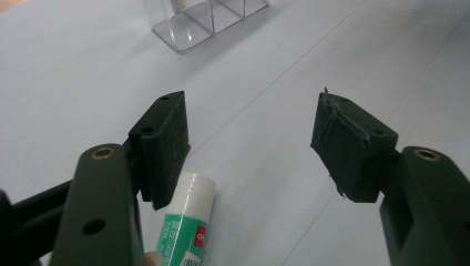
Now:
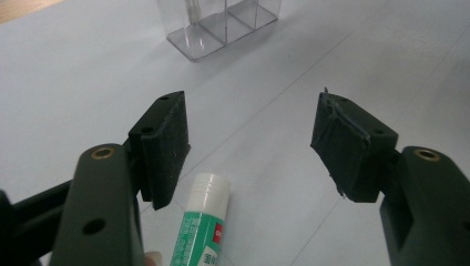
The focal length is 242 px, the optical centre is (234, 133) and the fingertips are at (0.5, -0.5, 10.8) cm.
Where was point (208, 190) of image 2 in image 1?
[190, 191]
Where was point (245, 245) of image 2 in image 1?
[231, 247]
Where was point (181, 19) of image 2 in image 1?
[164, 10]
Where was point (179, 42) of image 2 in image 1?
[164, 34]
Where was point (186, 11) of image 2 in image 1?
[170, 1]
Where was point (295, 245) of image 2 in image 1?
[285, 246]
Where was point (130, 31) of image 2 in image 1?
[114, 24]
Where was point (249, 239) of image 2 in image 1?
[236, 241]
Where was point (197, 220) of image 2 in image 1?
[178, 223]
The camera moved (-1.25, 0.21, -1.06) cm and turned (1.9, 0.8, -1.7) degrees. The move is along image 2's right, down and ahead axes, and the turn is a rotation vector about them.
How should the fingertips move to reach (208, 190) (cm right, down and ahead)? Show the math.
Match in image 1: (190, 191)
Lens distortion: small
Without the rotation = (190, 191) rotated by (-1.9, -0.8, 1.7) degrees = (184, 198)
Disparity in x = 184 − 208 = -24 px
Pixels from centre = 184 − 234 = -50 px
Depth = (focal length × move right − pixels from centre × move ahead) / disparity = (242 × (-1.25) − (-50) × (-1.06)) / (-24) = (-302.5 − 53) / (-24) = -355.5 / (-24) = 14.8 cm
Right of the camera = (x − centre x) × depth / focal length = (208 − 234) × 14.8 / 242 = -1.6 cm
Down from the camera = (y − centre y) × depth / focal length = (190 − 133) × 14.8 / 242 = 3.5 cm
Offset = (right, down, depth) − fingertips = (-1.6, 3.5, 14.8) − (0.5, -0.5, 10.8) = (-2.1, 4.0, 4.0) cm
Between the fingers? no
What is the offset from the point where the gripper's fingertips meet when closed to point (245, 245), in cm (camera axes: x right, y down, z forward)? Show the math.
Match in image 1: (231, 247)
Lens distortion: small
Without the rotation = (231, 247) rotated by (-1.9, -0.8, 1.7) degrees = (224, 257)
Disparity in x = 224 − 245 = -21 px
Pixels from centre = 224 − 234 = -10 px
Depth = (focal length × move right − pixels from centre × move ahead) / disparity = (242 × (-1.25) − (-10) × (-1.06)) / (-21) = (-302.5 − 10.6) / (-21) = -313.1 / (-21) = 14.9 cm
Right of the camera = (x − centre x) × depth / focal length = (245 − 234) × 14.9 / 242 = 0.7 cm
Down from the camera = (y − centre y) × depth / focal length = (245 − 133) × 14.9 / 242 = 6.9 cm
Offset = (right, down, depth) − fingertips = (0.7, 6.9, 14.9) − (0.5, -0.5, 10.8) = (0.2, 7.4, 4.1) cm
Between the fingers? no
